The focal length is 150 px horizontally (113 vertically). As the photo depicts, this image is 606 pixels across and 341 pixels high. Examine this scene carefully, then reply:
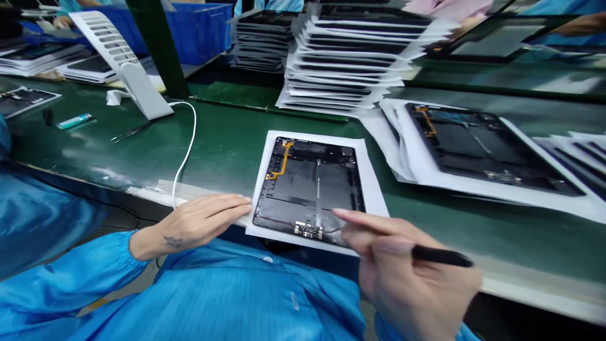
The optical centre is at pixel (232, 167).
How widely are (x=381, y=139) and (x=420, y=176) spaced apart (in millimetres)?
125

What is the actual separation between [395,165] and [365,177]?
0.193 feet

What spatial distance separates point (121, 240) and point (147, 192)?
3.61 inches

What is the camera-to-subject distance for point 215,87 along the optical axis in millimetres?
464

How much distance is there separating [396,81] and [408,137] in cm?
14.1

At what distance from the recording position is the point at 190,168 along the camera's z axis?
0.934ft

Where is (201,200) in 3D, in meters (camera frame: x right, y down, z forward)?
(-0.043, 0.061, 0.208)

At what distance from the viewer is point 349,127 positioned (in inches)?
14.33

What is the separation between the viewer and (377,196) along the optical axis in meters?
0.24

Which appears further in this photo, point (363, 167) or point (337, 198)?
point (363, 167)

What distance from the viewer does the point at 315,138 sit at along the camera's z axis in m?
0.32

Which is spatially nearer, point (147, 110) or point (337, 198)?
point (337, 198)

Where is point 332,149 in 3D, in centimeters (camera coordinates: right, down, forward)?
(20.3, -4.7, 30.4)

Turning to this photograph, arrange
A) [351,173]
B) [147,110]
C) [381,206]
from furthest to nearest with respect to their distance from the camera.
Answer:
[147,110] → [351,173] → [381,206]

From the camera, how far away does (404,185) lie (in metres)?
0.26

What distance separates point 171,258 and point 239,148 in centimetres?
36.5

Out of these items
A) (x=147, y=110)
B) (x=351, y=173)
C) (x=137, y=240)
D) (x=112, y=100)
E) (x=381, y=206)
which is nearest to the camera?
(x=137, y=240)

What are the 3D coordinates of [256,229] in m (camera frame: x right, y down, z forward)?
(0.034, 0.118, 0.213)

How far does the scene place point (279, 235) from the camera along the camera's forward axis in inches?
8.20

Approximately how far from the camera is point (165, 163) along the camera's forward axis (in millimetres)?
296

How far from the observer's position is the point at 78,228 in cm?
55.1

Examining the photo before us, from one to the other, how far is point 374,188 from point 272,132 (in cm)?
22.6

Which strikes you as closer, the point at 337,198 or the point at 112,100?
the point at 337,198
